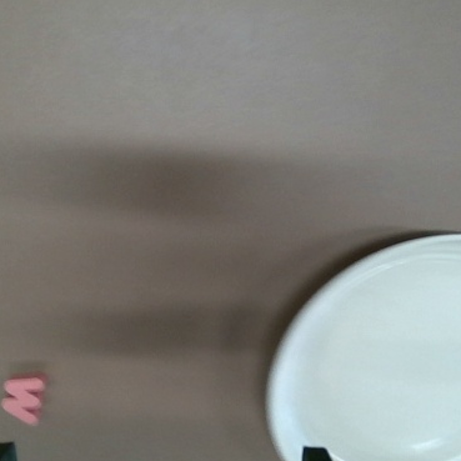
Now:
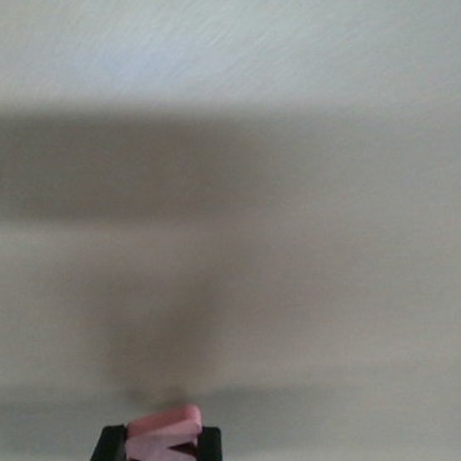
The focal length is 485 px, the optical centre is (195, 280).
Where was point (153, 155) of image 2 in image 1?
[42, 232]
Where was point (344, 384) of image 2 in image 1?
[140, 362]
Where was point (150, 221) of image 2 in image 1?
[39, 263]
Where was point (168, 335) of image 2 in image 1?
[46, 322]
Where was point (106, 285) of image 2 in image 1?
[15, 292]
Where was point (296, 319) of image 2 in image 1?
[114, 322]
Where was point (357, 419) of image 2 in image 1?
[149, 383]
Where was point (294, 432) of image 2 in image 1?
[113, 386]
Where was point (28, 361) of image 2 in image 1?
out of view
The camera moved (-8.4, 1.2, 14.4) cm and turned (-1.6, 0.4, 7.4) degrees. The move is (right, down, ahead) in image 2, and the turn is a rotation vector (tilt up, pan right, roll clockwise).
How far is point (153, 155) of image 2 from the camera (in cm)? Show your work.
Match in image 1: (42, 232)
Lens distortion: small
With the camera's turn undone = (42, 232) rotated by (1.6, -0.4, -7.4) degrees = (32, 239)
Disparity in x = 32 - 153 = -121 px
Pixels from centre = 32 - 195 = -163 px
Depth = (focal length * move right - pixels from centre * move ahead) / disparity = (485 * (-8.4) - (-163) * 14.4) / (-121) = (-4074 - (-2347.2)) / (-121) = -1726.8 / (-121) = 14.3 cm
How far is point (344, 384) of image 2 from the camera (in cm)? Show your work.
Match in image 1: (140, 362)
Lens distortion: small
With the camera's turn undone = (140, 362) rotated by (1.6, -0.4, -7.4) degrees = (147, 355)
Disparity in x = 147 - 344 = -197 px
Pixels from centre = 147 - 195 = -48 px
Depth = (focal length * move right - pixels from centre * move ahead) / disparity = (485 * (-8.4) - (-48) * 14.4) / (-197) = (-4074 - (-691.2)) / (-197) = -3382.8 / (-197) = 17.2 cm
